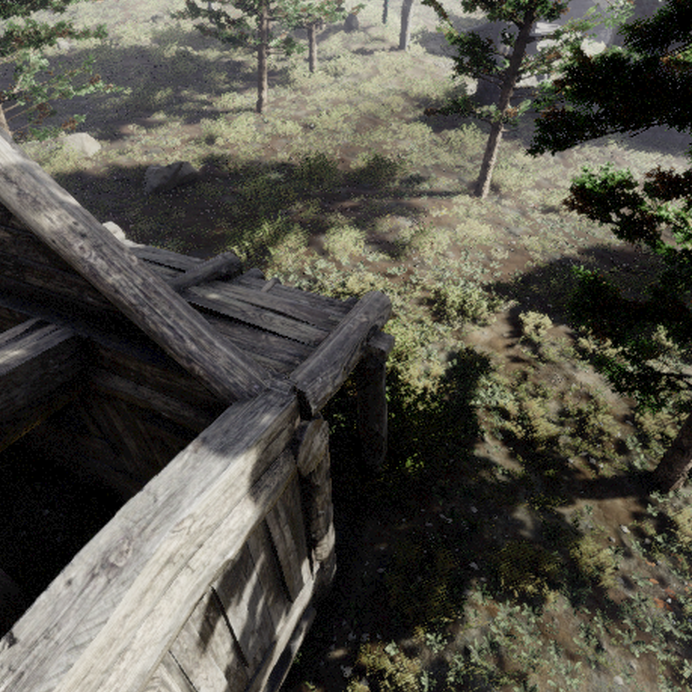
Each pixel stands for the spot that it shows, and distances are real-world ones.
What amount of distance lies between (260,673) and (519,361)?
773cm

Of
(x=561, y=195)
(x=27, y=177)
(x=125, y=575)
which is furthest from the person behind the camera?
(x=561, y=195)

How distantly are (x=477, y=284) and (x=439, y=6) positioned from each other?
319 inches

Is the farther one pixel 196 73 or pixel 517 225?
pixel 196 73

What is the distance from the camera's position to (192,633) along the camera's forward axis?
135 inches

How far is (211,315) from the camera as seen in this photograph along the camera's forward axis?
5.38 metres

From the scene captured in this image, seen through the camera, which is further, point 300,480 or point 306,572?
point 306,572

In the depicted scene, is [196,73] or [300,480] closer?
[300,480]

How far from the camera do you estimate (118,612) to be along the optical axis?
2594mm

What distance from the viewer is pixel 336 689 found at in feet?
19.9

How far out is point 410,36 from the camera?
2541cm

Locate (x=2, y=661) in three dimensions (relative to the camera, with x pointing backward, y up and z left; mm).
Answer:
(-2300, -1542, 1691)

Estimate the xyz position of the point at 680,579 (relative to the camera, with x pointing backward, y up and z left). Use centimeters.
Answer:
(-741, -332, -475)

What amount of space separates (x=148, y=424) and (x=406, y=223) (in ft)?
35.9

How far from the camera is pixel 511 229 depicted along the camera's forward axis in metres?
14.4

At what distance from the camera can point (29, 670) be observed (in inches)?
89.9

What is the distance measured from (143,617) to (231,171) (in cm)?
1554

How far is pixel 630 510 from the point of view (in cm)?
816

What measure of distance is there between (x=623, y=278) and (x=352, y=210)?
7.44m

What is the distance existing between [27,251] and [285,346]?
2671 millimetres

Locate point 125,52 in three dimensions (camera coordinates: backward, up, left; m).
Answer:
(-24.34, 15.70, 11.75)

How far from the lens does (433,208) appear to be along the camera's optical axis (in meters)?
14.7

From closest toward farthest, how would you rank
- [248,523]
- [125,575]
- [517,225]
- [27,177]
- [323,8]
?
[125,575] → [248,523] → [27,177] → [517,225] → [323,8]
